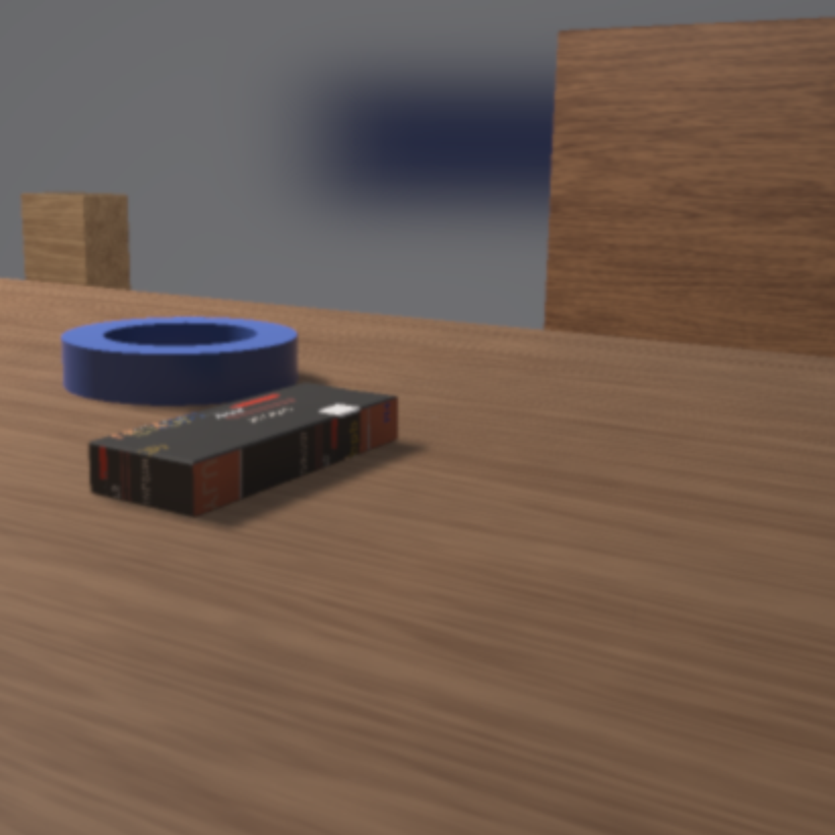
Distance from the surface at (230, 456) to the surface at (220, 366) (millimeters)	154 mm
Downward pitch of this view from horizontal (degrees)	13°
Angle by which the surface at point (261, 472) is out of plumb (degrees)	0°
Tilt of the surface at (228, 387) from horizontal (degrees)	90°
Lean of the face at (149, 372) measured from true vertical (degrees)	0°
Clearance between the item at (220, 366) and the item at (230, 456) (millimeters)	55 mm
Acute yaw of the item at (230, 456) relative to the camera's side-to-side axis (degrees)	60°
